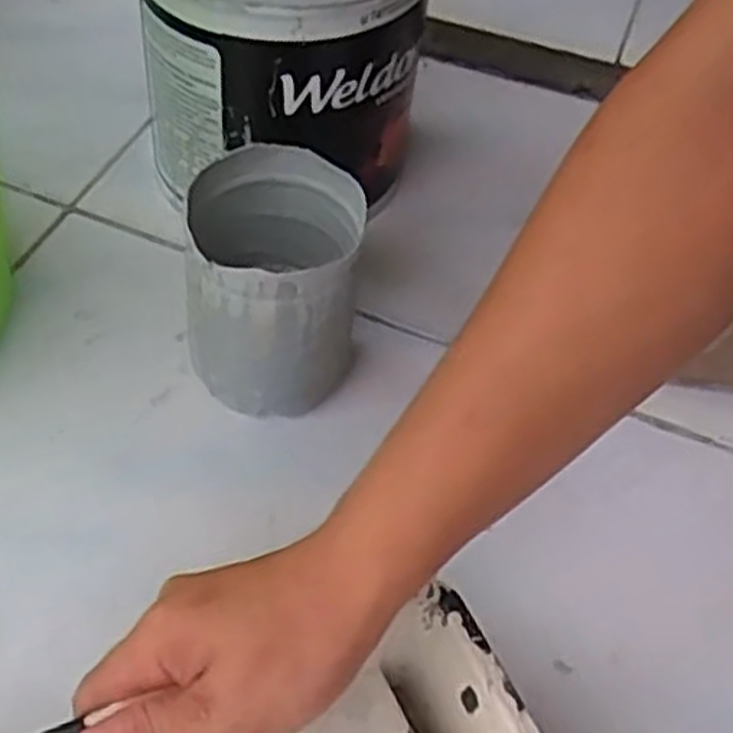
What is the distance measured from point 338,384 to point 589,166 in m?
0.230

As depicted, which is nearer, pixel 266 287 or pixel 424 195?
pixel 266 287

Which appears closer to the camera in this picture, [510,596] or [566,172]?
[566,172]

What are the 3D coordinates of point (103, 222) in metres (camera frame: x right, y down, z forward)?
(-0.176, -0.095, 0.603)

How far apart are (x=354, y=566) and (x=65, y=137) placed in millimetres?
435

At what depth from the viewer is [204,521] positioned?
18.85 inches

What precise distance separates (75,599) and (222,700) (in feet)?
0.493

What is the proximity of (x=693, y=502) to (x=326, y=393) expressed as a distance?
7.74 inches

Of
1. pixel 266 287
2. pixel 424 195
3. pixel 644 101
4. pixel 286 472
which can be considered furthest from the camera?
pixel 424 195

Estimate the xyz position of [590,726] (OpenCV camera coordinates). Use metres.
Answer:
(0.097, 0.156, 0.440)

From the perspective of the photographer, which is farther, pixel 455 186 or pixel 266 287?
pixel 455 186

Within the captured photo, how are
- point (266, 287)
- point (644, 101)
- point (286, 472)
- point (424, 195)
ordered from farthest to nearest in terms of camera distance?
point (424, 195) > point (286, 472) > point (266, 287) > point (644, 101)

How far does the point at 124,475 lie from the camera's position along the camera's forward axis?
48.7 cm

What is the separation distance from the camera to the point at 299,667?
0.326m

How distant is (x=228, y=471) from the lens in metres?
0.497

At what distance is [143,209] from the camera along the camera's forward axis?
24.26 inches

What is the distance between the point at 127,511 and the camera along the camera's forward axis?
0.475 m

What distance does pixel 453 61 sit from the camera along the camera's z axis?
735 mm

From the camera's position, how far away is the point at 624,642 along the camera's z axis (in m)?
0.465

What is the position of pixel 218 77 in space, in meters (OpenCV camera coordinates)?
(-0.083, -0.162, 0.504)

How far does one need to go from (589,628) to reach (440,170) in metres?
0.328

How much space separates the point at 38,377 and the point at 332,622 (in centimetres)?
26.6

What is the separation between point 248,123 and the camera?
522 millimetres
